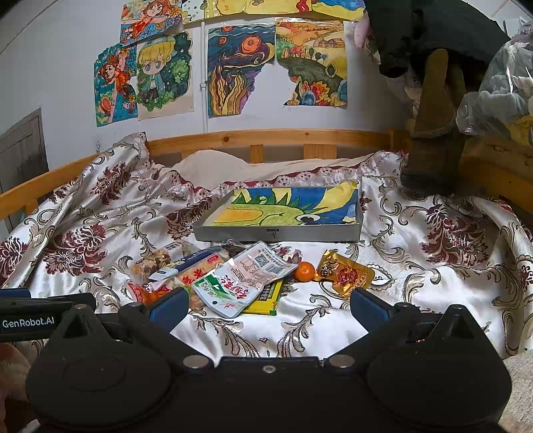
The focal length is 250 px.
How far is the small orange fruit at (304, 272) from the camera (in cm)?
39.3
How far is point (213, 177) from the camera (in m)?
0.767
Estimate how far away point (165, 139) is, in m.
0.813
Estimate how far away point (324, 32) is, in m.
0.664
